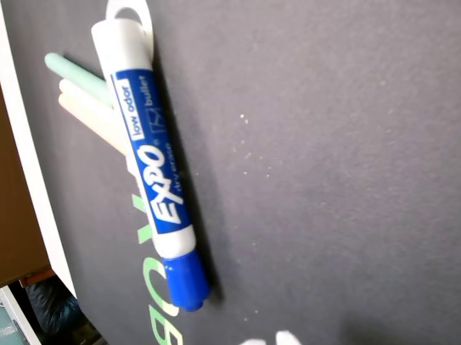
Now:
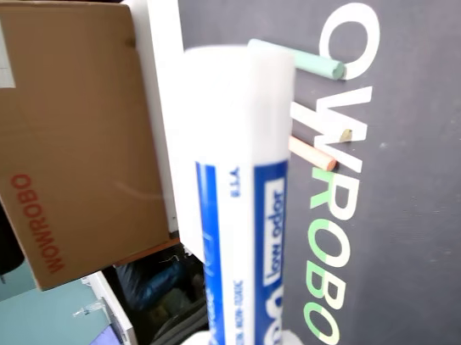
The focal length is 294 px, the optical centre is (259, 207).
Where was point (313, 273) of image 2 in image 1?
[156, 320]
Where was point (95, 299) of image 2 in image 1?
[8, 322]
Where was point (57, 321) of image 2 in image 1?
out of view
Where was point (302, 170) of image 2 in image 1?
[125, 198]
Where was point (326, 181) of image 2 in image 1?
[144, 212]
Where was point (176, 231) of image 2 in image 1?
hidden
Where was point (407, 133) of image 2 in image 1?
[198, 161]
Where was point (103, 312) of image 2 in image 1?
[17, 336]
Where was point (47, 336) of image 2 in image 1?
out of view
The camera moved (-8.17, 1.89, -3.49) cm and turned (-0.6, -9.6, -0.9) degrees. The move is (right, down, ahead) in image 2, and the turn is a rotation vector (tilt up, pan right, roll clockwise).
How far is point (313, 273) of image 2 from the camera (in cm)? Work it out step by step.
In image 1: (156, 320)
Lens distortion: small
Corrected for the turn = (156, 320) rotated by (0.6, 9.6, 0.9) degrees = (207, 311)
Shift in x = 207 - 313 = -106 px
Pixels from centre = 207 - 259 = -52 px
Depth = (focal length * move right - pixels from centre * move ahead) / shift = (294 * (-8.17) - (-52) * (-3.49)) / (-106) = (-2401.98 - 181.48) / (-106) = -2583.46 / (-106) = 24.4 cm
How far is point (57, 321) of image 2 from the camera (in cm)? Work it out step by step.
In image 1: out of view, so can't triangulate
Estimated depth: about 179.6 cm
